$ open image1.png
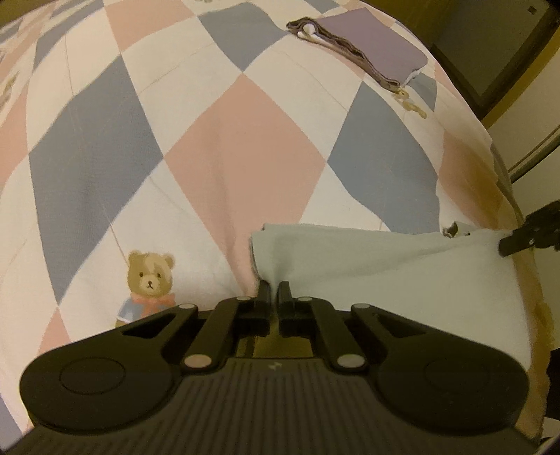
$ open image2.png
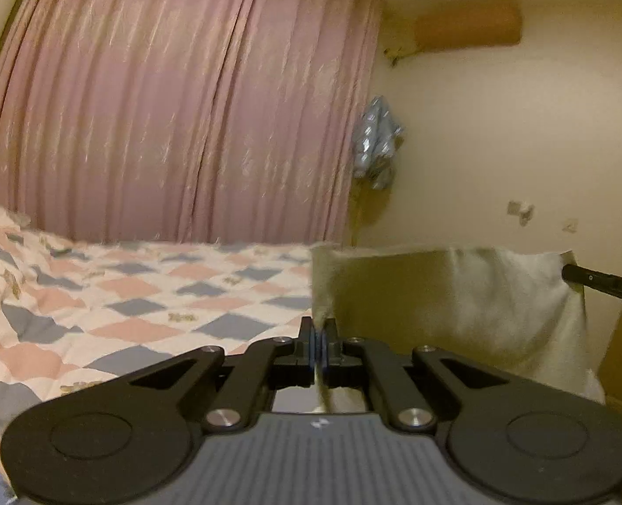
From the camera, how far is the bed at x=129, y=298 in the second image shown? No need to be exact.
76 cm
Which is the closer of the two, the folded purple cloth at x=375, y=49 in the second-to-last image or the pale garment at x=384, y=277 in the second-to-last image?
The pale garment
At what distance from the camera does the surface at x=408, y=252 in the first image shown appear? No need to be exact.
18 cm
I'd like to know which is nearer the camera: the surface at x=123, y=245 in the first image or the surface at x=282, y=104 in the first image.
The surface at x=123, y=245 in the first image
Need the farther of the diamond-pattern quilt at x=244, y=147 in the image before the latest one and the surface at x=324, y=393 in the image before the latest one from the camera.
The diamond-pattern quilt at x=244, y=147 in the image before the latest one
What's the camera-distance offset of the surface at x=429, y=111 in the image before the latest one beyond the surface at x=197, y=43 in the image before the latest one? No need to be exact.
5 cm
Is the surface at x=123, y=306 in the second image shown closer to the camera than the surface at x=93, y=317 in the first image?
No
